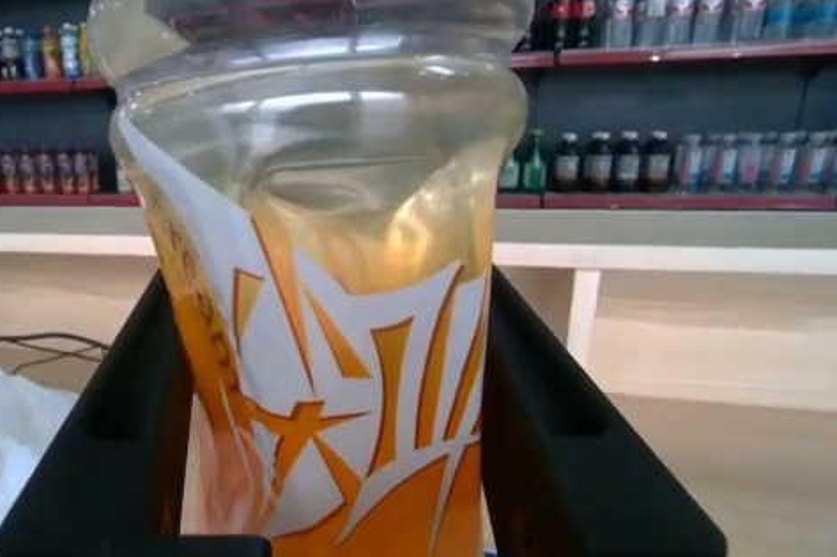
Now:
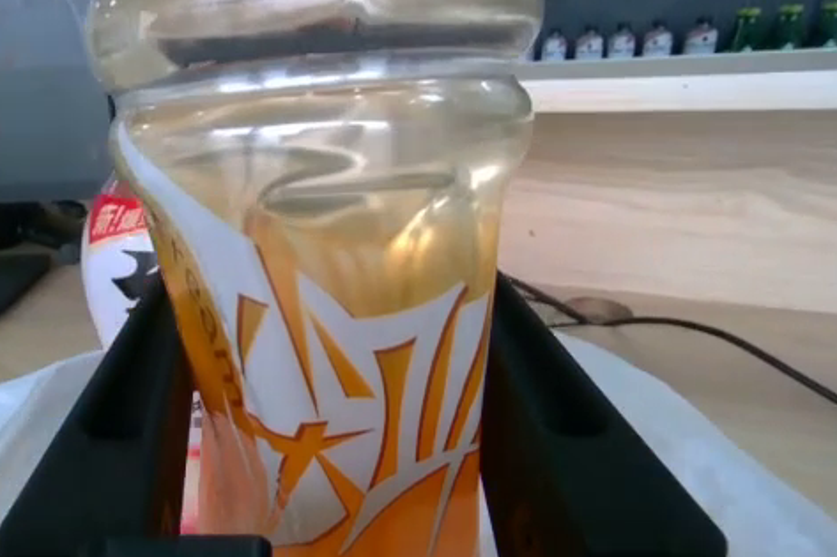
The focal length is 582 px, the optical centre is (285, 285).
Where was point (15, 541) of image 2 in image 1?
on the gripper
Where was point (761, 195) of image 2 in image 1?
hidden
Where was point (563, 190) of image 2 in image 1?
hidden
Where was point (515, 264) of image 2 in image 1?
hidden
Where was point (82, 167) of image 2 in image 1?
out of view
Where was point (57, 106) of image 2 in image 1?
out of view
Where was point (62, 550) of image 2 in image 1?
on the gripper
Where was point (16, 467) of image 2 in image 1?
out of view
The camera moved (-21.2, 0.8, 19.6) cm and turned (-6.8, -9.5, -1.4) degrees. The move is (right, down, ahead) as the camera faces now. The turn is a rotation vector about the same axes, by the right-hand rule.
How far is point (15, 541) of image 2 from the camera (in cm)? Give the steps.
In image 1: it moves with the camera, so can't triangulate
Depth ≈ 6.5 cm
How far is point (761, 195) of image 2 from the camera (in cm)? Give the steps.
In image 1: hidden, so can't triangulate
Depth ≈ 40.4 cm
